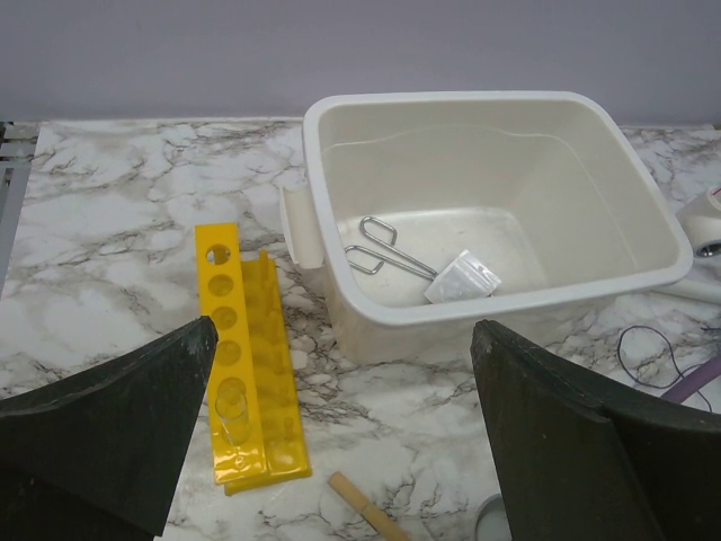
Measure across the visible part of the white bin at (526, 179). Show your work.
Real size ≈ 35.5 cm
Opposite edges: (286, 232), (670, 212)
Size in the image = sqrt((670 - 286)^2 + (232 - 212)^2) = 385 px
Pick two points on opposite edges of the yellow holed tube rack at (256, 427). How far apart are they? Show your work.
Real size ≈ 24.3 cm
Opposite edges: (219, 224), (265, 484)
Size in the image = sqrt((265 - 219)^2 + (484 - 224)^2) = 264 px
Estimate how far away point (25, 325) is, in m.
0.44
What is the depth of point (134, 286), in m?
0.47
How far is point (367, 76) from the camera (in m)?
0.59
